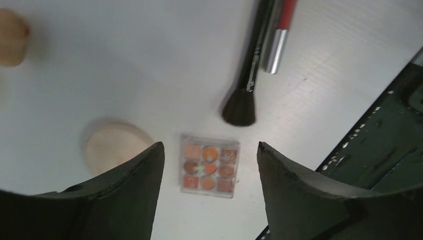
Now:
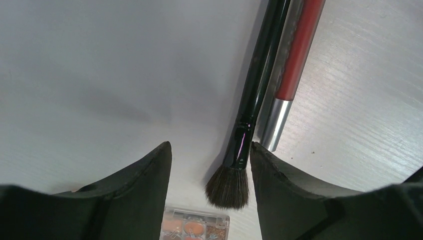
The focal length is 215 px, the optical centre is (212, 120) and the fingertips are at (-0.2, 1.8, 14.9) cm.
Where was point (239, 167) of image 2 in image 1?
[250, 89]
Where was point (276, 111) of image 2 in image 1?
[277, 38]
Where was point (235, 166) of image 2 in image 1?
[246, 89]
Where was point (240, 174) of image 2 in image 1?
[250, 97]
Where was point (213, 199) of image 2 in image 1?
[228, 120]
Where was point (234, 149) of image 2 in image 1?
[246, 73]
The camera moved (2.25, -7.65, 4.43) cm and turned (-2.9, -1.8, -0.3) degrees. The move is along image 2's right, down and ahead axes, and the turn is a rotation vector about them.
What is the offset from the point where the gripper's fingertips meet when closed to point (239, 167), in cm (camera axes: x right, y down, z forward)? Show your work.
Match in image 1: (250, 89)
Lens distortion: small
Corrected for the turn = (250, 89) rotated by (2.9, 1.8, 0.3) degrees = (258, 78)
Parallax in y = 78 - 167 = -89 px
Pixels from centre = 78 - 120 = -42 px
Depth = (focal length × move down - pixels from centre × move ahead) / parallax = (215 × (-7.65) - (-42) × 4.43) / (-89) = (-1644.75 - (-186.06)) / (-89) = -1458.69 / (-89) = 16.4 cm
Right of the camera = (x - centre x) × depth / focal length = (239 - 212) × 16.4 / 215 = 2.1 cm
Down from the camera = (y - centre y) × depth / focal length = (167 - 120) × 16.4 / 215 = 3.6 cm
Offset = (right, down, depth) - fingertips = (2.1, 3.6, 16.4) - (-0.2, 1.8, 14.9) = (2.3, 1.8, 1.5) cm
Between the fingers? no
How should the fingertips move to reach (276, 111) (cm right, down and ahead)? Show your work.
Match in image 1: (277, 38)
Lens distortion: small
Corrected for the turn = (277, 38) rotated by (2.9, 1.8, 0.3) degrees = (286, 25)
Parallax in y = 25 - 111 = -86 px
Pixels from centre = 25 - 120 = -95 px
Depth = (focal length × move down - pixels from centre × move ahead) / parallax = (215 × (-7.65) - (-95) × 4.43) / (-86) = (-1644.75 - (-420.85)) / (-86) = -1223.9 / (-86) = 14.2 cm
Right of the camera = (x - centre x) × depth / focal length = (276 - 212) × 14.2 / 215 = 4.2 cm
Down from the camera = (y - centre y) × depth / focal length = (111 - 120) × 14.2 / 215 = -0.6 cm
Offset = (right, down, depth) - fingertips = (4.2, -0.6, 14.2) - (-0.2, 1.8, 14.9) = (4.4, -2.4, -0.7) cm
Between the fingers? no
